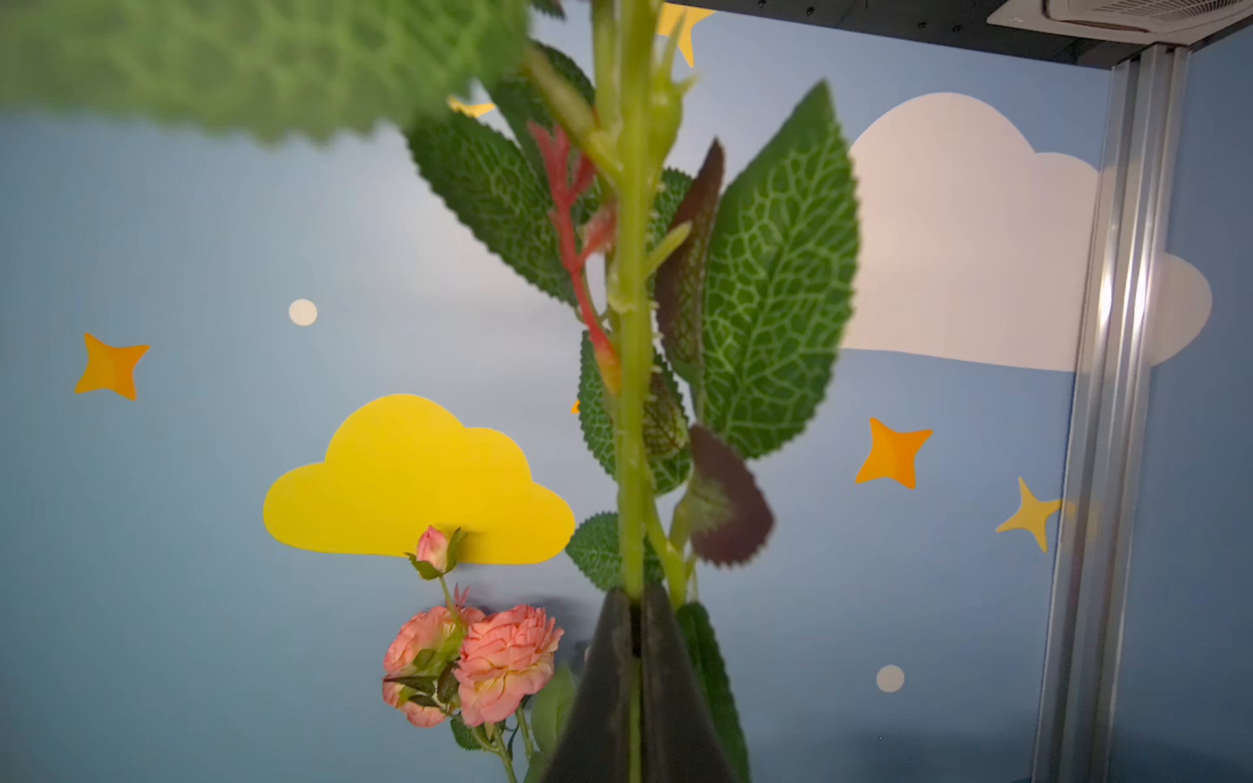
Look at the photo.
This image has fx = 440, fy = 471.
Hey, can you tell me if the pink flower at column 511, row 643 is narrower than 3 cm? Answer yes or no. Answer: no
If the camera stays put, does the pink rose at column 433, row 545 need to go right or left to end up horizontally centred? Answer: right
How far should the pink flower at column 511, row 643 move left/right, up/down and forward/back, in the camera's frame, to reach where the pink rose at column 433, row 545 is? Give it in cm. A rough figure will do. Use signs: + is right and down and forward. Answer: (-7, -5, 3)
